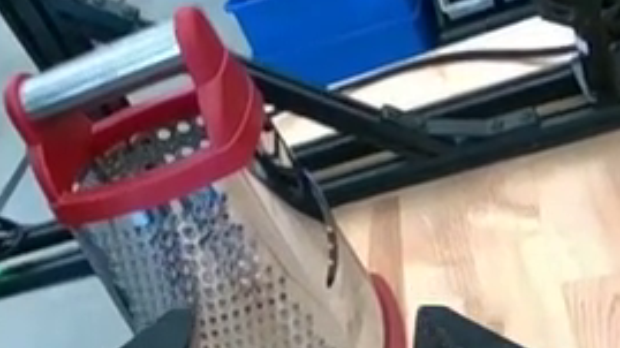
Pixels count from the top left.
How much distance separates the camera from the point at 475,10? It's 213.6 cm away.
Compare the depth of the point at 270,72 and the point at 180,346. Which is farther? The point at 270,72 is more distant.
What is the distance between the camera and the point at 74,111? Looks like 36.6 cm.
